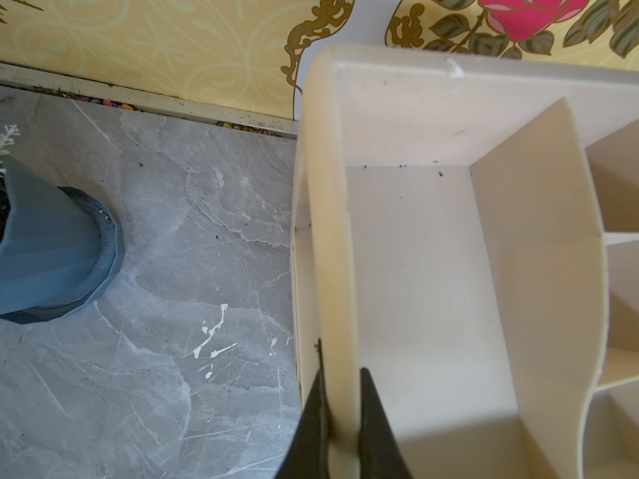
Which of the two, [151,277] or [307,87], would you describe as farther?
[151,277]

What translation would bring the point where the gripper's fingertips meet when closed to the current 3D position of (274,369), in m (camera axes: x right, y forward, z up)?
(-0.058, 0.224, -0.093)

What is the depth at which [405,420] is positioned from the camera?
0.152m

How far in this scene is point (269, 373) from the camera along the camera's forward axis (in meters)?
0.319

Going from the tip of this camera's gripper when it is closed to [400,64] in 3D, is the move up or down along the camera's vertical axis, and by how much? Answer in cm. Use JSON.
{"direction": "up", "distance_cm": 10.1}

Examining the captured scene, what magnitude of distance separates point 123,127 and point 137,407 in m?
0.304

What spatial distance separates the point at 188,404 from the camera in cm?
30.5

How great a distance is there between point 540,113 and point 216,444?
1.256 feet

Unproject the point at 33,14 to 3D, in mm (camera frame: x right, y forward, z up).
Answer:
(-287, 286, 212)

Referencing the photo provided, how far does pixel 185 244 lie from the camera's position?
0.332 m

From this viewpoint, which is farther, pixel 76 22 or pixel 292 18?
pixel 76 22

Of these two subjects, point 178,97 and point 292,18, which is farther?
point 178,97

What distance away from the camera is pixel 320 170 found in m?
0.081

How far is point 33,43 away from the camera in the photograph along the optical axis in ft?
1.053

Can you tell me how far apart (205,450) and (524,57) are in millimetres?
509

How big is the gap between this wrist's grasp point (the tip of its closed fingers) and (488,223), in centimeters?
12.8

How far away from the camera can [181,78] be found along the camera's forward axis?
34.5cm

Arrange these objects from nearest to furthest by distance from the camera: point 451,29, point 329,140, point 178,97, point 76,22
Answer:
point 329,140
point 451,29
point 76,22
point 178,97

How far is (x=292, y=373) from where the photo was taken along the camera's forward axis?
0.323 meters

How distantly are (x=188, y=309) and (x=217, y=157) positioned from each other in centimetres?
17.9

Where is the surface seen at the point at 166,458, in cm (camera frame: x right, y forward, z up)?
(-15.6, 29.4, -21.1)

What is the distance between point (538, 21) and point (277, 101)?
0.292 metres

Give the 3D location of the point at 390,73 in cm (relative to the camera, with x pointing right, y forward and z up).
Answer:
(2.4, 8.5, 5.1)

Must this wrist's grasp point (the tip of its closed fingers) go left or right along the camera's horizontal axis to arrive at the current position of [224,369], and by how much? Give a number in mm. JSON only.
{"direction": "left", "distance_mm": 113}

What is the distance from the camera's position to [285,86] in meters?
0.335

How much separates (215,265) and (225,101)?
0.696 feet

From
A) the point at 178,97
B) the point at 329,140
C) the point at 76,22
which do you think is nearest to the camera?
the point at 329,140
